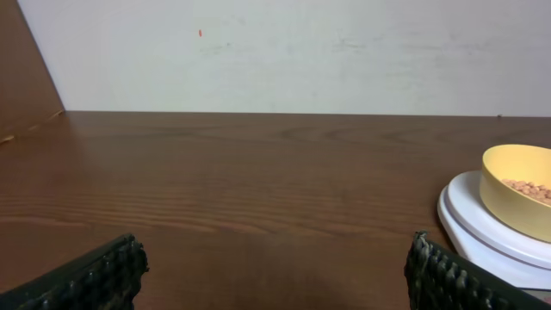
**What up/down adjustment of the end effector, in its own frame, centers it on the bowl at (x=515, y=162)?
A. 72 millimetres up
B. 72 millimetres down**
B

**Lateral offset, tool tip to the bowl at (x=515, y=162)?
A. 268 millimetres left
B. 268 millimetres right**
B

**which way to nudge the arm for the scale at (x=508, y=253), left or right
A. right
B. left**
A

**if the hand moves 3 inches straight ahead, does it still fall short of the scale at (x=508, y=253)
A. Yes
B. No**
A

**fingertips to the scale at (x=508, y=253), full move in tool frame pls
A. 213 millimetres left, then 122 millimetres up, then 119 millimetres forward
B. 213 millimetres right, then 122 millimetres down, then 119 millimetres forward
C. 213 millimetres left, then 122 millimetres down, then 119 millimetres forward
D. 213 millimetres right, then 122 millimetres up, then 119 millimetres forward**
B

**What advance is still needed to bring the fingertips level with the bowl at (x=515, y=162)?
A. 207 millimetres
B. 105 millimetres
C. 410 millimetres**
A

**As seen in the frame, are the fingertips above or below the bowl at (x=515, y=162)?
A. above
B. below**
B

